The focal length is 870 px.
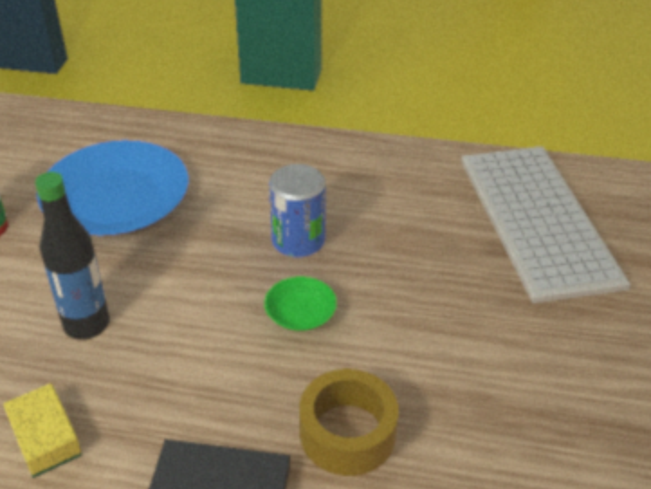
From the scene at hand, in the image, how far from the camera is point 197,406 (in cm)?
99.9

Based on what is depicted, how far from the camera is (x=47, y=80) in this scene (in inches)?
107.55

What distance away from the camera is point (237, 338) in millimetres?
1075

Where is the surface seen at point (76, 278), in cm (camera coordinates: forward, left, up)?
(100.0, 29.0, -4.0)

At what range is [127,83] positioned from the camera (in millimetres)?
2717

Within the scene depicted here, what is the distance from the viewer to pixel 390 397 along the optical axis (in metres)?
0.952

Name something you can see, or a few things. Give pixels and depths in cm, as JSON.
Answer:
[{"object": "plate", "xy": [121, 184], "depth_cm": 128.6}, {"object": "bottle", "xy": [71, 262], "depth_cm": 98.2}, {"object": "sponge", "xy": [42, 430], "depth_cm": 93.2}, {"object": "can", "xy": [298, 210], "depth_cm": 111.7}]

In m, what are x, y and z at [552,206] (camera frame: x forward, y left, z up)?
(1.240, -0.321, 0.054)

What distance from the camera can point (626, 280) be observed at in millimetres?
1134

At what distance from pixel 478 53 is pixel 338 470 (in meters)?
2.170

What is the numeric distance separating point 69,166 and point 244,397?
1.658 feet

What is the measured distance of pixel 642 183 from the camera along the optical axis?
1302 mm

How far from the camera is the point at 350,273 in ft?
3.804
